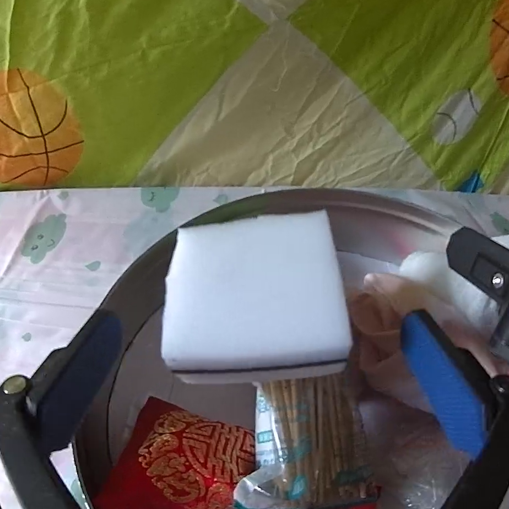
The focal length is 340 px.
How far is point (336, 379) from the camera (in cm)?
12.3
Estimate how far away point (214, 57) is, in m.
0.256
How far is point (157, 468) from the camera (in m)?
0.097
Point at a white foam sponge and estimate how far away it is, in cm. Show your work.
Pixel: (255, 298)
Opposite edges: (165, 308), (343, 290)
Size in the image = sqrt((343 - 165)^2 + (308 - 290)^2) = 179 px
True size ≈ 5.7 cm
Depth = focal length * true size / size in the image = 340 * 5.7 / 179 = 10.8 cm
